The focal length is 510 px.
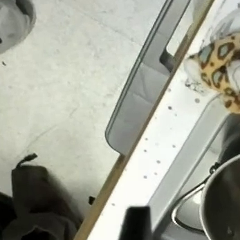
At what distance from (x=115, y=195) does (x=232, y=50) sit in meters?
0.160

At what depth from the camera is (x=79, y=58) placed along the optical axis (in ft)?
3.357

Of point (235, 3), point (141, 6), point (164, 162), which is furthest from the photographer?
point (141, 6)

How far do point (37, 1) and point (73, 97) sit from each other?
0.663 ft

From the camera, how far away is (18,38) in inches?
39.29

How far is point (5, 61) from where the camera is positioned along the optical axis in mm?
1090

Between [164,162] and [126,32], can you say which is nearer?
[164,162]

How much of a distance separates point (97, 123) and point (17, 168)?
9.88 inches

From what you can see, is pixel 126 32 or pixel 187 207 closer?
pixel 187 207

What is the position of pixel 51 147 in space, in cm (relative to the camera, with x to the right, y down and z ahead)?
(-15.0, 6.4, 118.0)

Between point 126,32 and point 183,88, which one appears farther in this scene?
point 126,32

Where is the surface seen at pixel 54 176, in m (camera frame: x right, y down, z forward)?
(-0.149, 0.135, 1.226)

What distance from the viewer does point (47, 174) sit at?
4.028 feet

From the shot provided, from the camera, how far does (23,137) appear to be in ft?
3.917

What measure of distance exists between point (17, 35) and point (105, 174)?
361 millimetres

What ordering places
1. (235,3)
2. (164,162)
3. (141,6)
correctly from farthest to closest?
(141,6), (164,162), (235,3)

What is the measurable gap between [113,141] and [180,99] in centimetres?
21.9

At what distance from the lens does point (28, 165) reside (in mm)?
1231

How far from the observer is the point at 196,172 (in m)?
0.343

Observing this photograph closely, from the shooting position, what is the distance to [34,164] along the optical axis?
122.8cm

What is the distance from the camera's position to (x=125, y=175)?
0.365 m

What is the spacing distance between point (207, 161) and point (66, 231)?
0.778 m

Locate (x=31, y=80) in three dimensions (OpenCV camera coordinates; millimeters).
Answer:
(-176, -79, 1092)
